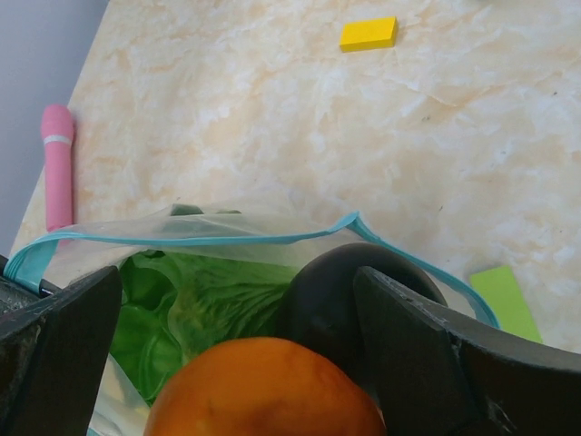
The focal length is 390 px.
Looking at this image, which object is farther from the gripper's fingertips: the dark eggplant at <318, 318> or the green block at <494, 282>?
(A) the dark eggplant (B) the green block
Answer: (B)
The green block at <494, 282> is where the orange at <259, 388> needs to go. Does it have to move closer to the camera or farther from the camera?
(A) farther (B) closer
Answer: (A)
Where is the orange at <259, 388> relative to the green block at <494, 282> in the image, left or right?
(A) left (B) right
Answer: (A)
